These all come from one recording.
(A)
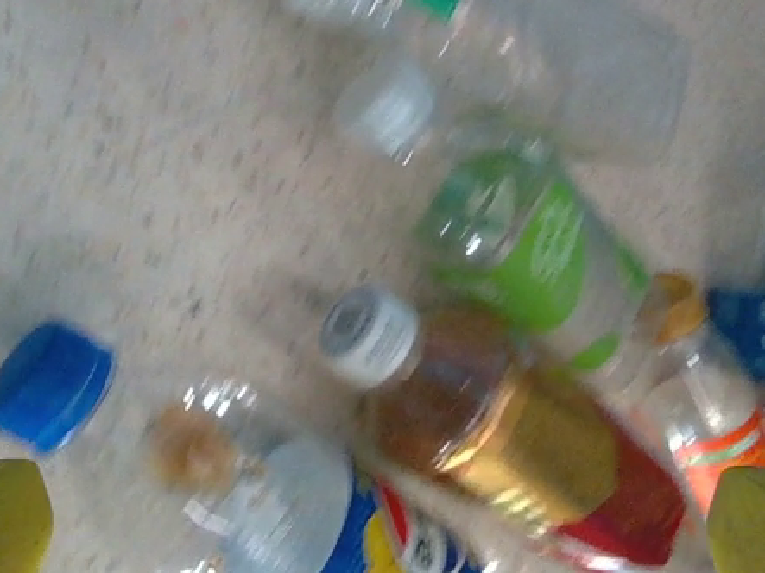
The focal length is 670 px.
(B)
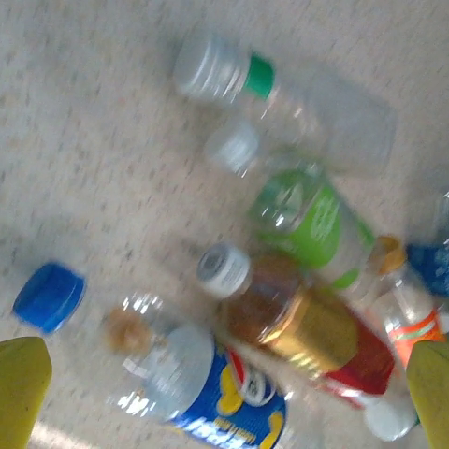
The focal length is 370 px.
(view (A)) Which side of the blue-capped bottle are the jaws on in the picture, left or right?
Right
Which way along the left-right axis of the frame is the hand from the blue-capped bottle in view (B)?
Right
